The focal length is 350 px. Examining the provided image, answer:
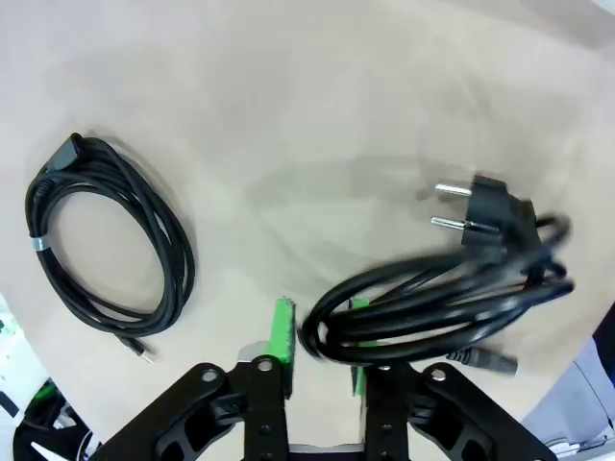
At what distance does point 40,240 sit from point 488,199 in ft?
0.935

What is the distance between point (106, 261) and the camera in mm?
225

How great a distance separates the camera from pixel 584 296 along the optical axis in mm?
200

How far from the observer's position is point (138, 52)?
0.150m

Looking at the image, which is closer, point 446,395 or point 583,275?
point 446,395

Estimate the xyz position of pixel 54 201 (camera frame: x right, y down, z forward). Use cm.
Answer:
(-17.1, -2.5, 19.3)

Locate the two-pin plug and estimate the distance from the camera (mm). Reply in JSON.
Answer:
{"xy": [480, 206], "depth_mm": 149}

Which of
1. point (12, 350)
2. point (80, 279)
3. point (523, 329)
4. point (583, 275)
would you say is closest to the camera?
point (583, 275)

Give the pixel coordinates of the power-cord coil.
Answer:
(432, 293)

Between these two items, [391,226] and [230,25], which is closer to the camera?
[230,25]

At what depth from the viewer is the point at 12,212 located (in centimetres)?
21.6

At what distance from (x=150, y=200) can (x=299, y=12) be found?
0.417 feet

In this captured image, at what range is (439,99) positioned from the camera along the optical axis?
15.1cm

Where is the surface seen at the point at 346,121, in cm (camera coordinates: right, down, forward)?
(1.8, -5.6, 16.2)

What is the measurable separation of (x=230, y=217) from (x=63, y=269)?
162 mm

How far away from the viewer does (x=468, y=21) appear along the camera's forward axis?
0.423 feet

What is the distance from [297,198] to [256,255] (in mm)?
46

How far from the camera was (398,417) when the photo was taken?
84 millimetres

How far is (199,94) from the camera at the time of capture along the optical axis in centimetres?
16.1
